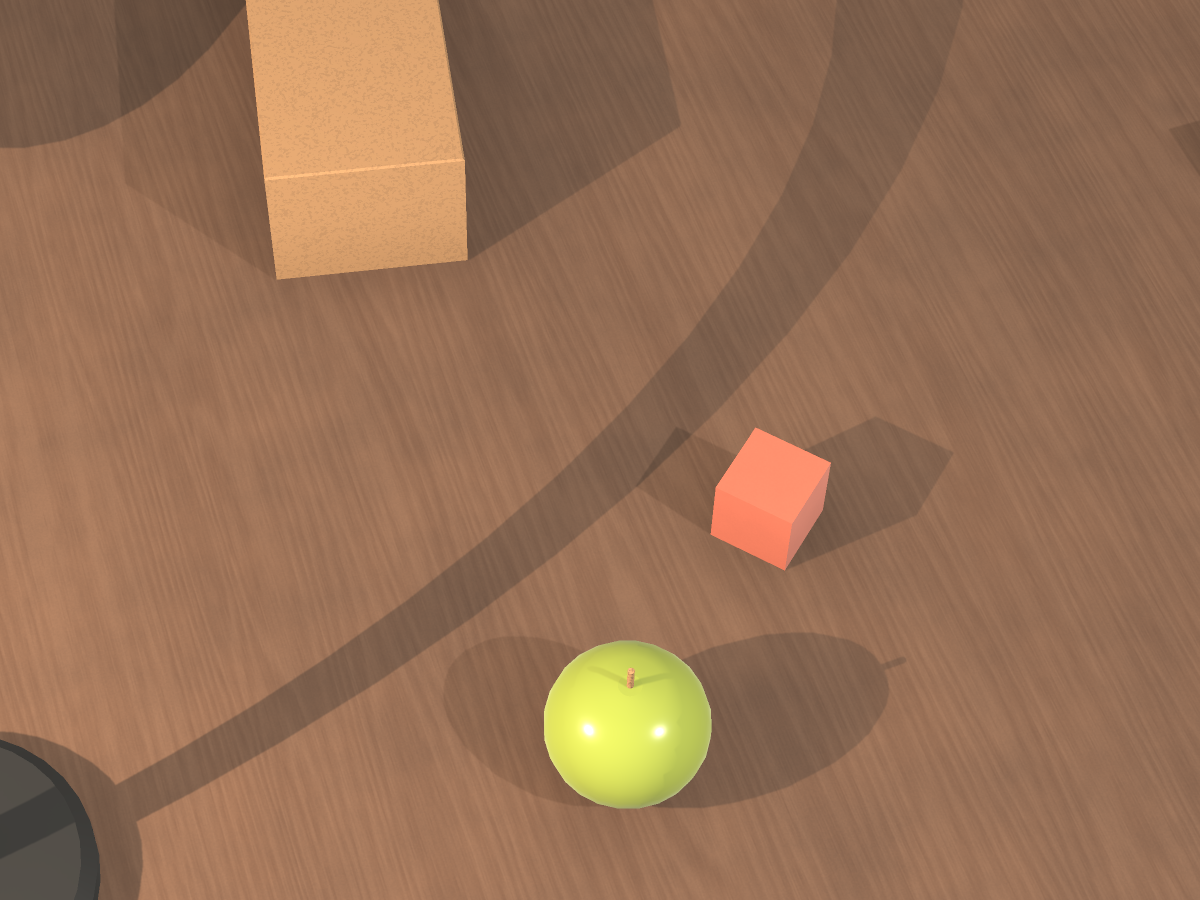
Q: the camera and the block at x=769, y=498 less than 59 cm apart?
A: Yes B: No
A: B
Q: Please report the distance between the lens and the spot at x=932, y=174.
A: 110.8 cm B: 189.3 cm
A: A
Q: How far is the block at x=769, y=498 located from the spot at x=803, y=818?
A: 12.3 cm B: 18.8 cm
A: A
